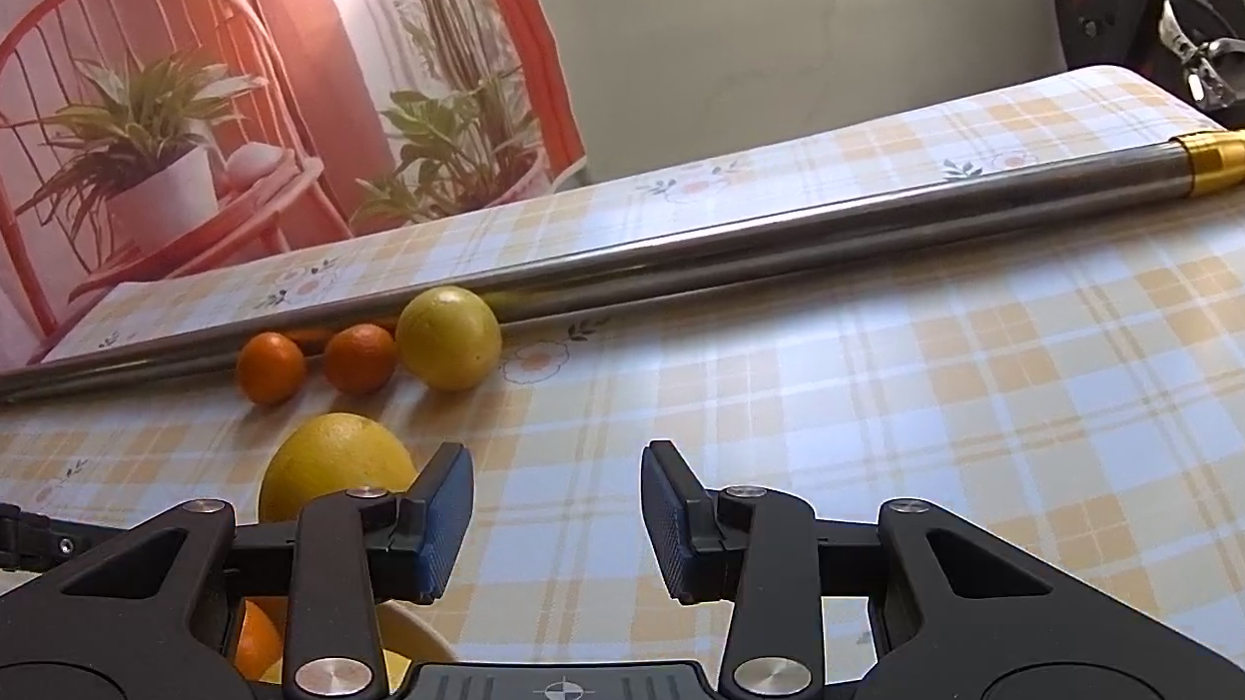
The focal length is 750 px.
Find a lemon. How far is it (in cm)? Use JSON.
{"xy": [447, 336], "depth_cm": 31.6}
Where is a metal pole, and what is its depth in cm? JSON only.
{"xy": [869, 228], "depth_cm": 30.5}
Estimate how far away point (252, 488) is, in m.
0.319
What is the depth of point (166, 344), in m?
0.430
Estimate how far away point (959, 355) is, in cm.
24.7
